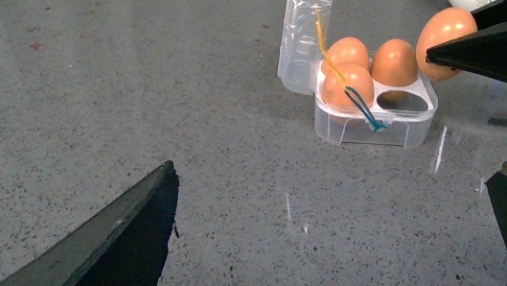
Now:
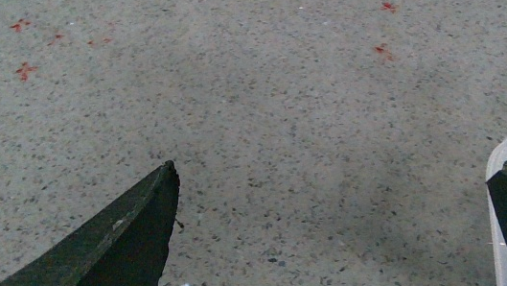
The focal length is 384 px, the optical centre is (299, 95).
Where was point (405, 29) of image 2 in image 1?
[273, 34]
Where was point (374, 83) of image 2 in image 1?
[251, 51]
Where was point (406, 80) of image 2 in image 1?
[269, 50]
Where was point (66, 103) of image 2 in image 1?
[65, 57]
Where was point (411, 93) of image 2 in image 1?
[271, 54]
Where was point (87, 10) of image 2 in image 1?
[80, 25]
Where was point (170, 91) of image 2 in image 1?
[131, 53]
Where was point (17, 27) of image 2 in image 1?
[32, 30]
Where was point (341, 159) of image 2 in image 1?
[228, 74]
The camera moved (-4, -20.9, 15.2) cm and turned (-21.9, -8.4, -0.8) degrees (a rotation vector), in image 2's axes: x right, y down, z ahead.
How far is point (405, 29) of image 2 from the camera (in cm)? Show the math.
Same point in image 1: (273, 34)
Lens distortion: small
With the camera's turn undone = (273, 34) rotated by (21.9, 8.4, 0.8) degrees = (333, -135)
Disparity in y = -135 - 29 = -164 px
Pixels from centre = -135 - 95 = -230 px
Depth = (focal length * move down - pixels from centre * move ahead) / disparity = (384 * (-20.9) - (-230) * 15.2) / (-164) = (-8025.6 - (-3496)) / (-164) = -4529.6 / (-164) = 27.6 cm
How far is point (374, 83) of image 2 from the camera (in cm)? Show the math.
Same point in image 1: (251, 51)
Lens distortion: small
With the camera's turn undone = (251, 51) rotated by (21.9, 8.4, 0.8) degrees = (308, -112)
Disparity in y = -112 - 83 = -195 px
Pixels from centre = -112 - 95 = -207 px
Depth = (focal length * move down - pixels from centre * move ahead) / disparity = (384 * (-20.9) - (-207) * 15.2) / (-195) = (-8025.6 - (-3146.4)) / (-195) = -4879.2 / (-195) = 25.0 cm
